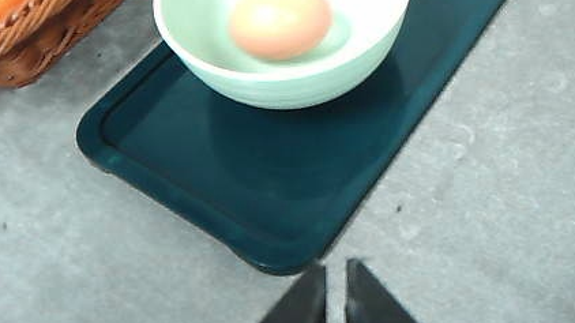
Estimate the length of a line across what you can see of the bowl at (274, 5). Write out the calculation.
Actual size ≈ 12.9 cm
Edges: (153, 5), (406, 5)
Size in pixels = 406 − 153 = 253 px
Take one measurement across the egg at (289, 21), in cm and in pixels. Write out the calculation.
Actual size ≈ 5.8 cm
Edges: (230, 21), (331, 21)
Size in pixels = 331 − 230 = 101 px
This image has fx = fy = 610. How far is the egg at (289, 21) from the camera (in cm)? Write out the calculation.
Depth = focal length × actual size / size in pixels = 610 × 5.8 / 101 = 35.0 cm
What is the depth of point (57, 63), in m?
0.39
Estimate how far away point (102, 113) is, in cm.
35.3
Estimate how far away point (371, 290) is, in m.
0.11
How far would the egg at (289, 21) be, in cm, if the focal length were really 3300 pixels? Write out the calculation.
Depth = focal length × actual size / size in pixels = 3300 × 5.8 / 101 = 189.5 cm
